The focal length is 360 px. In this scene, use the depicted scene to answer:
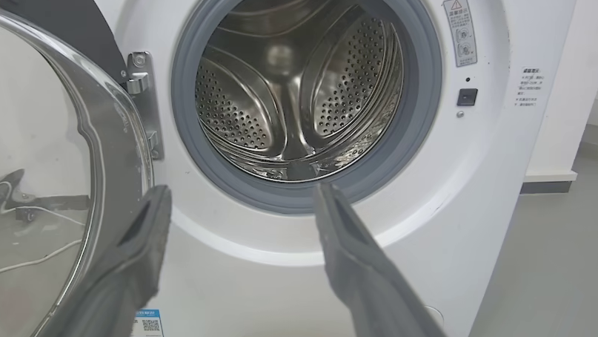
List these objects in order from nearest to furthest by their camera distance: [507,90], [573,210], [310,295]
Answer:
[507,90] < [310,295] < [573,210]

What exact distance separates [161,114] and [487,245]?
0.52 meters

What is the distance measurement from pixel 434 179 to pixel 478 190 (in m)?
0.06

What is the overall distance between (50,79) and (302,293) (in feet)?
1.54

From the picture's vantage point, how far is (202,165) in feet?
1.65

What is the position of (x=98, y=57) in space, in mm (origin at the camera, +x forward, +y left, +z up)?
(338, 198, 110)

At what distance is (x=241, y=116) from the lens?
0.86m

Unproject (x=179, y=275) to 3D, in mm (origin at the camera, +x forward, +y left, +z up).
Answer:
(552, 187, -167)

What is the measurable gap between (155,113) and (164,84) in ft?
0.14

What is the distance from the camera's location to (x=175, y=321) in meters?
0.59

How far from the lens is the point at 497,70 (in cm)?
48.3

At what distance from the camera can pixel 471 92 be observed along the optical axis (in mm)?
499

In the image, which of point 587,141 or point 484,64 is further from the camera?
point 587,141

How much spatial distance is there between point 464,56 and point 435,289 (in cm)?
36.0

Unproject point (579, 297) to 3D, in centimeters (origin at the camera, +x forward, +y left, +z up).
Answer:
(87.4, -62.5, -28.8)

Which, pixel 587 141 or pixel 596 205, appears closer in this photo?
pixel 596 205

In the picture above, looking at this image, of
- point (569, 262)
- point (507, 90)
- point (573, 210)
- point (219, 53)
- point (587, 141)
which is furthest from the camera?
point (587, 141)

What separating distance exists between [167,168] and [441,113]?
1.242ft

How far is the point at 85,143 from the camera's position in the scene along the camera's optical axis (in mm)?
315

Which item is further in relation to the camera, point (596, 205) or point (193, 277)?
point (596, 205)

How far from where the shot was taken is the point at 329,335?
0.64 meters

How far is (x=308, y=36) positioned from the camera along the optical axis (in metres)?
0.81

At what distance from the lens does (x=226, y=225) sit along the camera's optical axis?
1.784ft
